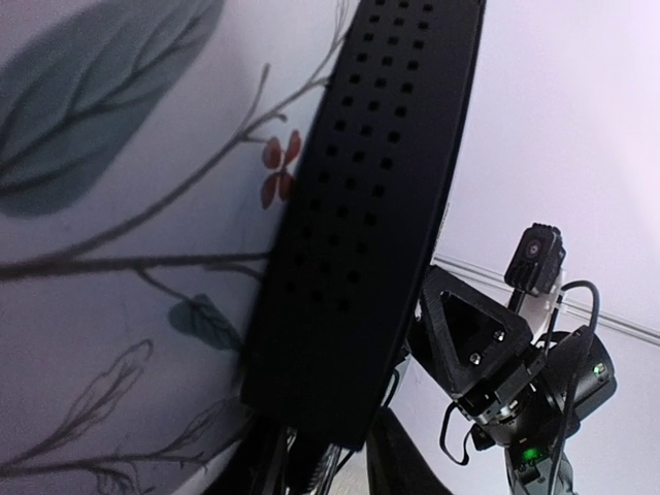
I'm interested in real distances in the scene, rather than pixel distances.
direct distance the point at (391, 79)–the point at (89, 73): 5.0 cm
deeper object, the point at (394, 452) vs the point at (589, 345): the point at (589, 345)
camera range to the point at (195, 17): 2.6 cm
camera range to the point at (574, 101): 43.4 cm
estimated depth of the point at (89, 73): 2.0 cm
viewer distance to the point at (391, 79): 5.7 cm
distance the point at (195, 17) to the point at (394, 452): 8.3 cm
